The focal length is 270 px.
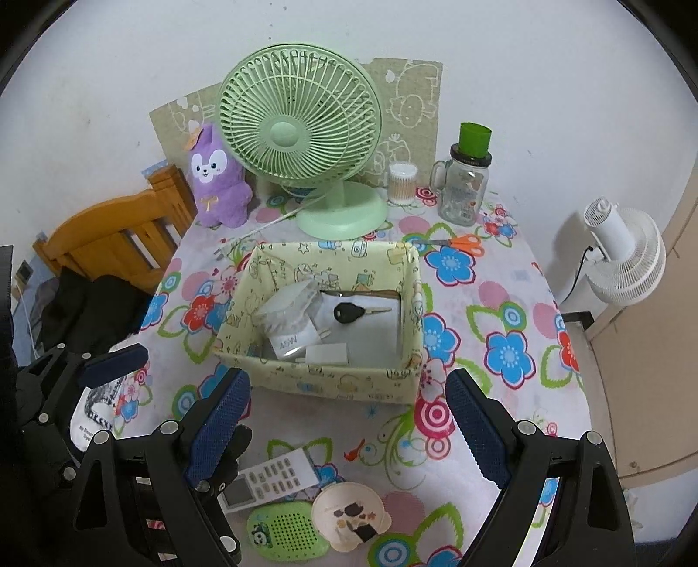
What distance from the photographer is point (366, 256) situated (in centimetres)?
31.0

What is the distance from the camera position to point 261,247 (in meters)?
0.319

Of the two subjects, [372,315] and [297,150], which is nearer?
[297,150]

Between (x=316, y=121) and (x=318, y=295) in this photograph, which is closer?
(x=316, y=121)

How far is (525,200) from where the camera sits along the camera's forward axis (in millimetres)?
549

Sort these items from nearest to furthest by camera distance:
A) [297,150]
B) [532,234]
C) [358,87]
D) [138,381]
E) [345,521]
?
[345,521] < [358,87] < [297,150] < [138,381] < [532,234]

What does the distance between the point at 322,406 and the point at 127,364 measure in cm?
21.6

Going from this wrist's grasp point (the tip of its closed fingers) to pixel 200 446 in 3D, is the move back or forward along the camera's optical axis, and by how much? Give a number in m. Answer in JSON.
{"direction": "back", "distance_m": 0.062}

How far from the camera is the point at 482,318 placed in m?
0.344

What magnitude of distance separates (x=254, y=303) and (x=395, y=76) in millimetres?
454

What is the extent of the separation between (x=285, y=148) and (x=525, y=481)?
0.351 metres

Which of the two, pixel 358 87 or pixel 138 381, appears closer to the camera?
pixel 358 87

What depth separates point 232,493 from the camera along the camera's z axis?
21.7cm

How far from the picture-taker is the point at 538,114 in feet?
1.183

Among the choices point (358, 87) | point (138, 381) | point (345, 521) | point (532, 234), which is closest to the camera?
point (345, 521)

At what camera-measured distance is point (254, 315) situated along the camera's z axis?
298mm

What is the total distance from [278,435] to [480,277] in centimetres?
36.4

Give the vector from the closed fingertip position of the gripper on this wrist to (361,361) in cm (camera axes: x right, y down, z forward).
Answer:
(1.6, 3.9, 18.8)

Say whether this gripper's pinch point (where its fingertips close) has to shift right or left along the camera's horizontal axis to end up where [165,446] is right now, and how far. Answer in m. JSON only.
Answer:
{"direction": "left", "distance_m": 0.057}

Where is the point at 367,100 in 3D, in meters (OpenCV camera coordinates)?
(0.022, -0.219, 0.239)

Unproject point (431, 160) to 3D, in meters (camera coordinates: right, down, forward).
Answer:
(0.179, -0.292, 0.497)

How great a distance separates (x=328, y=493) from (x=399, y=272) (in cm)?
26.7

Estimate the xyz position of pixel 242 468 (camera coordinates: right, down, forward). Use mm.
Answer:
(-122, 199, 252)

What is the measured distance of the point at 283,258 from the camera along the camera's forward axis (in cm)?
32.5

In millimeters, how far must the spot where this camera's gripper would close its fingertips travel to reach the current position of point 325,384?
122

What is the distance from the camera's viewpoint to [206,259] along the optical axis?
0.461 meters

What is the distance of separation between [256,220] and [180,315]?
24.5cm
